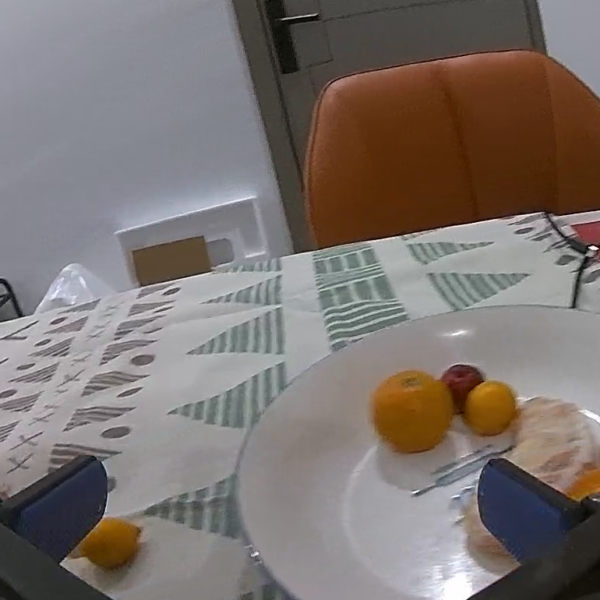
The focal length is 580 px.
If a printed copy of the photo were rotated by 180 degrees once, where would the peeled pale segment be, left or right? left
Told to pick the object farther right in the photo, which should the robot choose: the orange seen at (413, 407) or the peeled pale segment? the peeled pale segment
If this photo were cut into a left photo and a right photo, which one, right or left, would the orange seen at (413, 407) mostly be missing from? left
